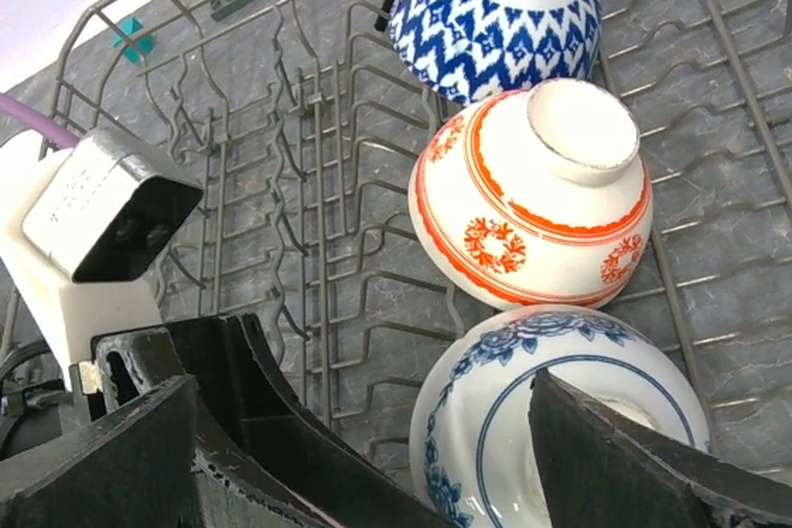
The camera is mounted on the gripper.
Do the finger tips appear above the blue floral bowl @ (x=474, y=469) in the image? Yes.
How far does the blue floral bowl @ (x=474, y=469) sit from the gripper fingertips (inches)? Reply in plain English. Measured from the fingertips, the blue floral bowl @ (x=474, y=469) is 3.0 inches away.
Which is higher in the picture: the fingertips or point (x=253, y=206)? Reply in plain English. Point (x=253, y=206) is higher in the picture.
